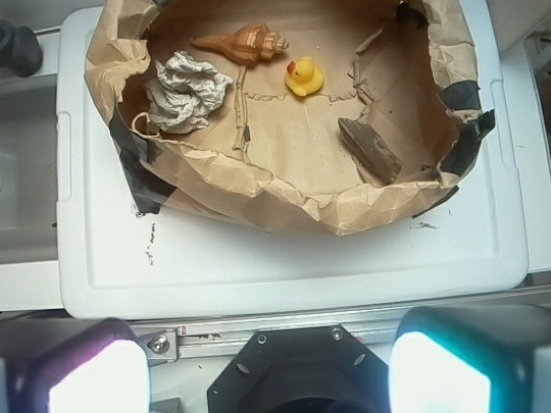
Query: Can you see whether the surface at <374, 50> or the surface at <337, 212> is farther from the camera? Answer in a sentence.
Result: The surface at <374, 50> is the more distant one.
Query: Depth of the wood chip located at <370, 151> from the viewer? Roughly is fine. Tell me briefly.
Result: Somewhere near 28cm.
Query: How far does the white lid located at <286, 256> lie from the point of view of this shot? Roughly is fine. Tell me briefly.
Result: About 30cm.
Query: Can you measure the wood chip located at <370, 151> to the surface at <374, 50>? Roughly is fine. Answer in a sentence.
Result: I'd say 10cm.
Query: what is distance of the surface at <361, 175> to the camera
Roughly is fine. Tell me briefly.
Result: 29cm from the camera.
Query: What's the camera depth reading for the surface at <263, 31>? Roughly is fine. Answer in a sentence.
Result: That's 29cm.
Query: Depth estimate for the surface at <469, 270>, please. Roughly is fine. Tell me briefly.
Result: Roughly 30cm from the viewpoint.
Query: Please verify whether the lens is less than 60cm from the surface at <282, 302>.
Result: yes
